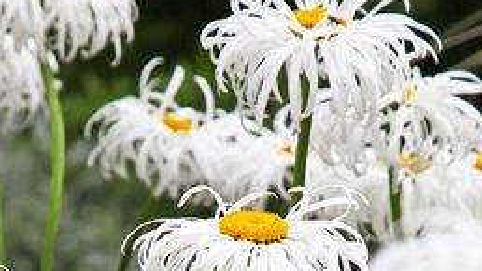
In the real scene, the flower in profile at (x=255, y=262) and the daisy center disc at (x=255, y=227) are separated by 2.2 centimeters, point to point.
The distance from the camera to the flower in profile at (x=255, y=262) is 102.7 centimeters.
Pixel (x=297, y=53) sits 110.9 centimeters from the camera.
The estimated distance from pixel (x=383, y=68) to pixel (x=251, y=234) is 12.1 centimeters.
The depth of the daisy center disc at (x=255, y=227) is 104.3 centimeters.
